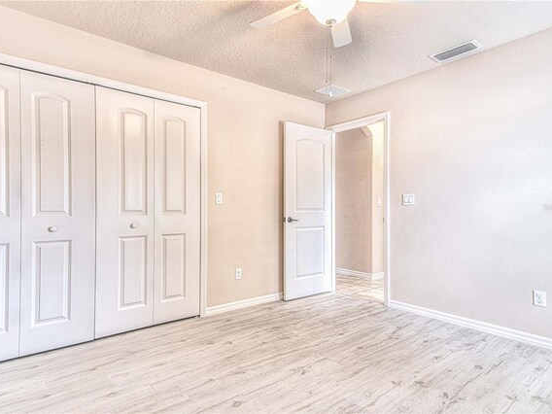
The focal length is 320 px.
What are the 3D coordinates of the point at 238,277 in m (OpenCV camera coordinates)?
(-0.40, 0.74, 3.40)

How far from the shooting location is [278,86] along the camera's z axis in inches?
141

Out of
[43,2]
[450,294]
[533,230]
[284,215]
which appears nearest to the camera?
[43,2]

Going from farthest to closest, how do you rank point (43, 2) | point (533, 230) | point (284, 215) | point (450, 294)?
point (284, 215)
point (450, 294)
point (533, 230)
point (43, 2)

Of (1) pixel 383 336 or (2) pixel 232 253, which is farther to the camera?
(2) pixel 232 253

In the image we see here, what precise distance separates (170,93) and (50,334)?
2154 millimetres

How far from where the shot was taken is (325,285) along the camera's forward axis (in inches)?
160

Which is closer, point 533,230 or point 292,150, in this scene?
point 533,230

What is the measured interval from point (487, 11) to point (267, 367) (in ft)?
9.26

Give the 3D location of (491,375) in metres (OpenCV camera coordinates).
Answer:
(1.36, 1.07, 2.09)

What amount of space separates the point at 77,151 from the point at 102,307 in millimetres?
1234

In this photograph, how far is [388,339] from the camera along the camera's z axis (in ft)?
8.64

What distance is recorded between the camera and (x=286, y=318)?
123 inches

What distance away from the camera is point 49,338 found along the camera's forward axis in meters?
2.30

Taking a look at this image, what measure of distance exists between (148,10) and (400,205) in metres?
2.84

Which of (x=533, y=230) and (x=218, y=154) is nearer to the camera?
(x=533, y=230)

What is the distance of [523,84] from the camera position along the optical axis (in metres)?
2.64

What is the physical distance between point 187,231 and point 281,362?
4.72 feet

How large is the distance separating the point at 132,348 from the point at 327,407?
4.91 ft

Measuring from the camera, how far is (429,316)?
3174 mm

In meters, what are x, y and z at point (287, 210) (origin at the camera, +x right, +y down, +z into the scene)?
(0.12, 0.04, 3.71)

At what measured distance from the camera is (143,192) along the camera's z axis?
2745 millimetres

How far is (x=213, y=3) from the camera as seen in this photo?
2.14m
